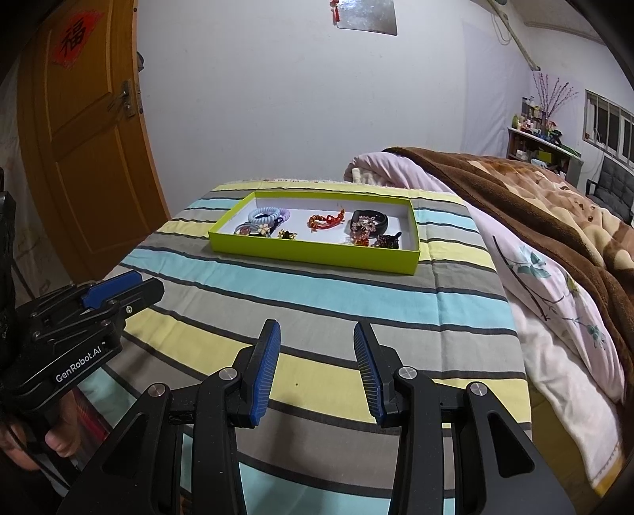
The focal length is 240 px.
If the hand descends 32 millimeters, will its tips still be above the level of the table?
Yep.
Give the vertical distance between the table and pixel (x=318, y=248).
24 millimeters.
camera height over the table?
187 millimeters.
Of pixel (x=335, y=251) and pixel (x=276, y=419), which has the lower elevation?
Pixel (x=276, y=419).
